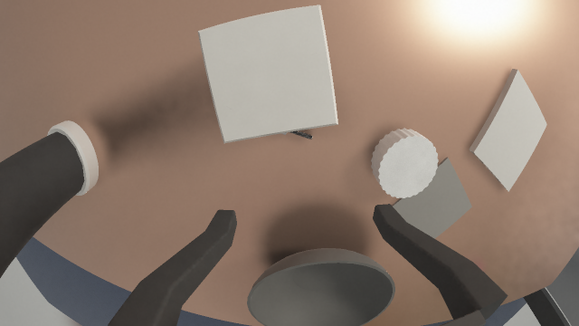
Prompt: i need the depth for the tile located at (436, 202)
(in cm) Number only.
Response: 21.2

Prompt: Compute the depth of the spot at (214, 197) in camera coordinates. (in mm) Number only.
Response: 214

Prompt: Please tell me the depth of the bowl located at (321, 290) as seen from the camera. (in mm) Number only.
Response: 266

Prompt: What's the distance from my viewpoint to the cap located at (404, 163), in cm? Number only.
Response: 17.5

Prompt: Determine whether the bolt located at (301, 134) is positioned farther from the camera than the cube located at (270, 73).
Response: yep

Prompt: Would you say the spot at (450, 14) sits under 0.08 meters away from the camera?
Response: nope

